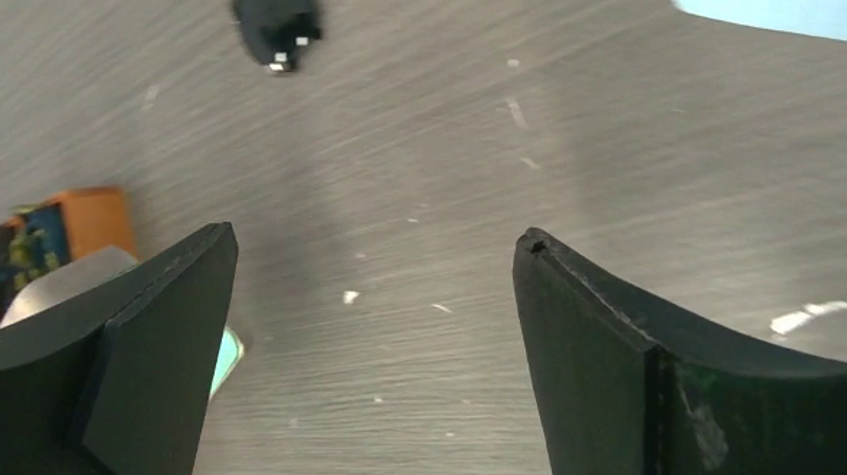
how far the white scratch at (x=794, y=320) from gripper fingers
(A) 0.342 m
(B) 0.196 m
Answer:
B
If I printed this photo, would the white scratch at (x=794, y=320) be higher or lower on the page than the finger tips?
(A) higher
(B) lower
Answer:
B
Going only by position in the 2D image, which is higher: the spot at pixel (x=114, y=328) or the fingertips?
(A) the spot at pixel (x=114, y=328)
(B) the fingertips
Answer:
B
